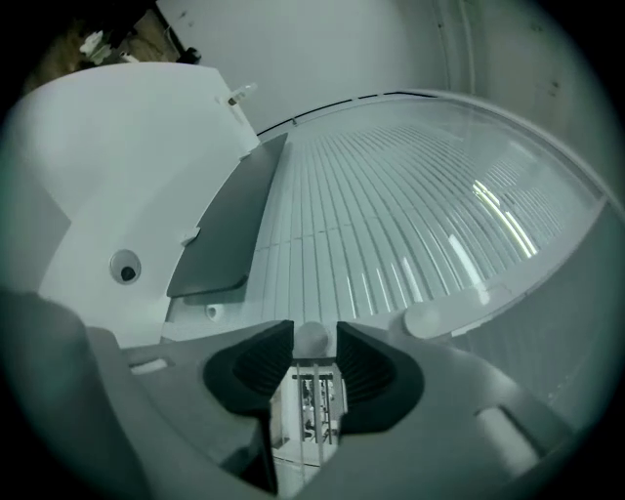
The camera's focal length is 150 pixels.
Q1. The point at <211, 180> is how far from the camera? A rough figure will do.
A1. 41 centimeters

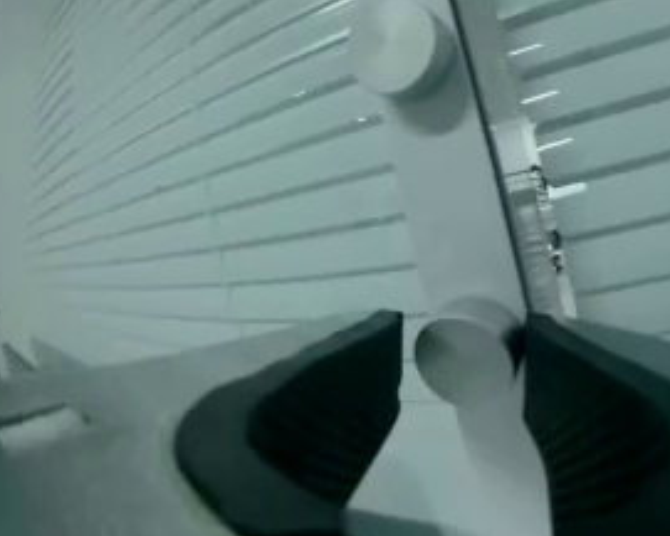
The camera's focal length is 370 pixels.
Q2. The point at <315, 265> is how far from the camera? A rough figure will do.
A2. 20 centimeters

